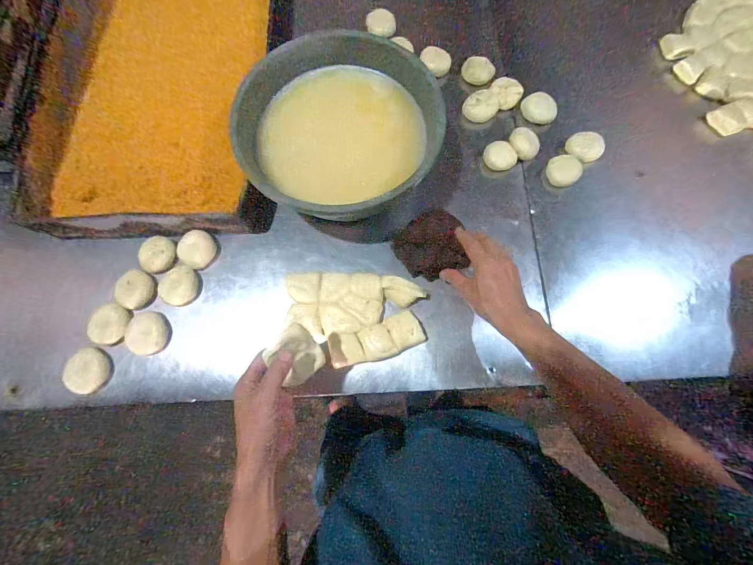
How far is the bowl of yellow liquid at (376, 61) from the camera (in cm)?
51.4
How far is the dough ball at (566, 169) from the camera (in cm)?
55.6
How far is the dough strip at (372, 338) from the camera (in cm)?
48.8
